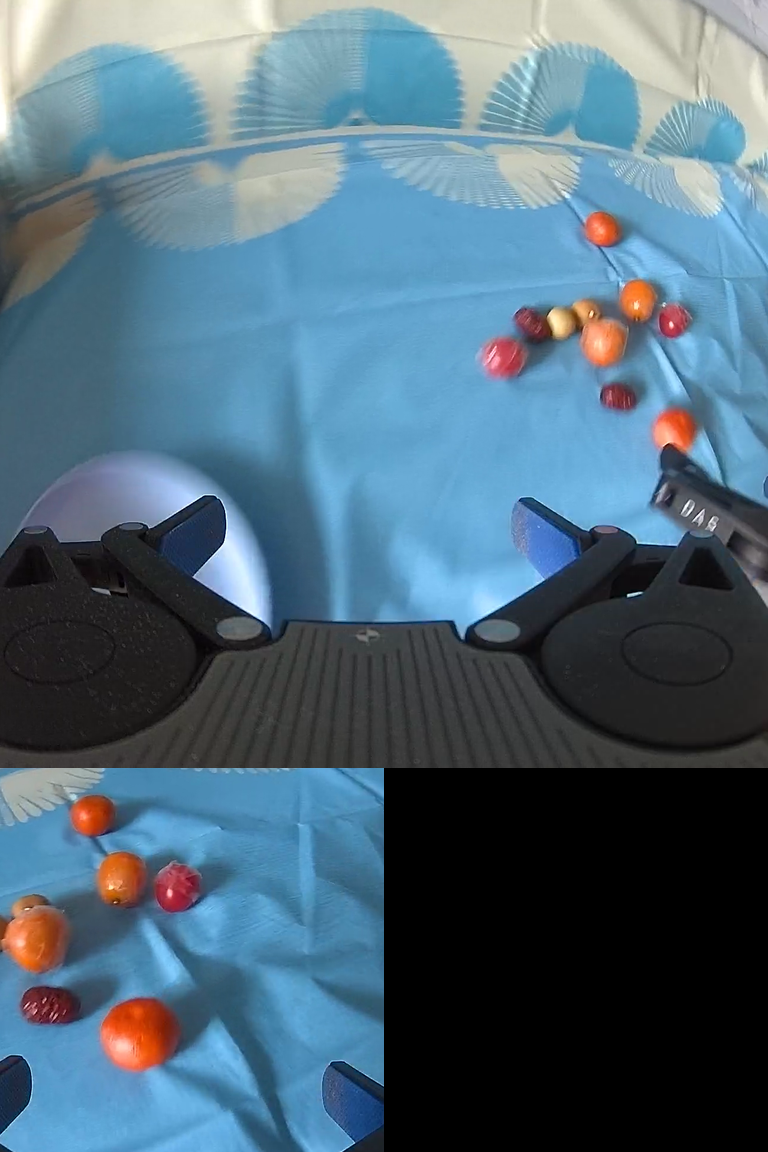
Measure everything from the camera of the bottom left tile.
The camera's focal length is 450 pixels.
Do you know how wide the dark red date near (49, 1005) is?
A. 2.0 cm B. 3.7 cm
Answer: A.
Estimate the distance from the camera to the blue patterned cloth near (362, 915).
A. 15.4 cm B. 55.0 cm C. 29.1 cm
Answer: C.
